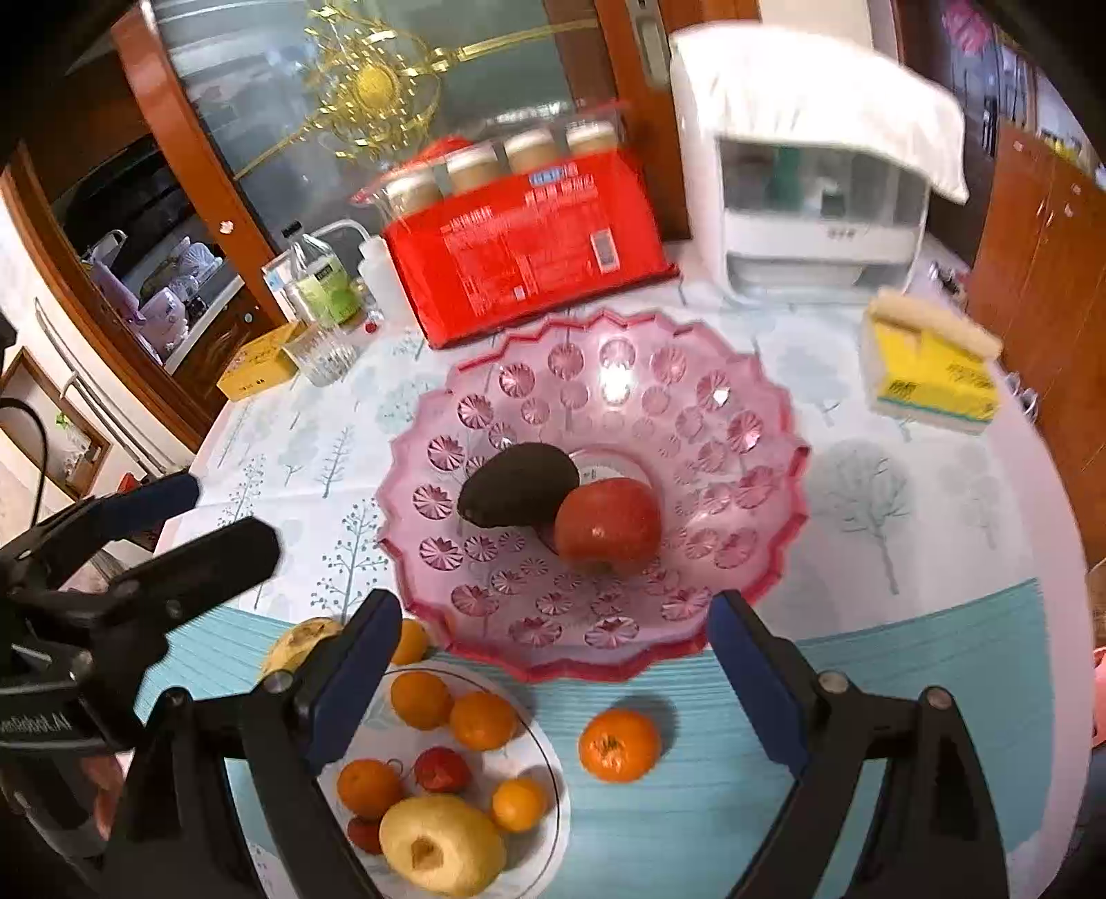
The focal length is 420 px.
If both sat the same distance from one lamp, which of the plate at pixel 647,397 or the apple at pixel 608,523 would cast the larger shadow?
the plate
Suppose you set the plate at pixel 647,397 and the apple one over the other. Which one could fully conceal the other beneath it, the apple or the plate at pixel 647,397?
the plate
